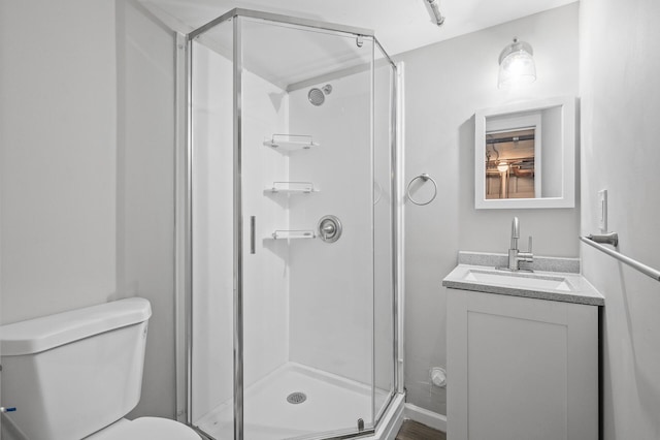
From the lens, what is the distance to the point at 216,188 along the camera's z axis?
1.66 metres

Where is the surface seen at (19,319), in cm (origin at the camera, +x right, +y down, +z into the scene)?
(-106, 34, 107)

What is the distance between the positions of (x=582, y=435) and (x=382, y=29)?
2058 mm

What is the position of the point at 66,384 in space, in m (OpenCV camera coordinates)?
(-0.86, 0.54, 1.02)

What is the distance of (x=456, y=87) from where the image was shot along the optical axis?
71.3 inches

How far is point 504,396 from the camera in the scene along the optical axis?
1.29m

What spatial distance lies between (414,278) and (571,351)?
0.86 metres

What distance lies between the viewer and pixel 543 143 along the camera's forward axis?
5.24ft

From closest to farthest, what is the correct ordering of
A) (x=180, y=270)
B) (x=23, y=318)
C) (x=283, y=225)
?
(x=23, y=318) → (x=180, y=270) → (x=283, y=225)

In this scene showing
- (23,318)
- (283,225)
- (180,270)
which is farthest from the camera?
(283,225)

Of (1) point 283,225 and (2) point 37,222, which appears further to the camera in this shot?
(1) point 283,225

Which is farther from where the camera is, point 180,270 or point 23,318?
point 180,270

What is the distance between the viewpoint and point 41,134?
1122 millimetres

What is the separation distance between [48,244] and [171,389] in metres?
0.92

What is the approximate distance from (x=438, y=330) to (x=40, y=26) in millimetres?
2272

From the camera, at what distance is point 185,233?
5.44ft

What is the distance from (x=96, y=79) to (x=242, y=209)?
0.79 m

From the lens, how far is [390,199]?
1851 mm

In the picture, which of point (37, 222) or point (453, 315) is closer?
point (37, 222)

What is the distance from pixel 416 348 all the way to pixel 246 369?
1006mm

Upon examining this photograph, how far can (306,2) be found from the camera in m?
1.56

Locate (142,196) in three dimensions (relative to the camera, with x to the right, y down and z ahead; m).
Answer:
(-0.88, -0.11, 1.48)

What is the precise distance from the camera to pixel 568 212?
5.09 feet
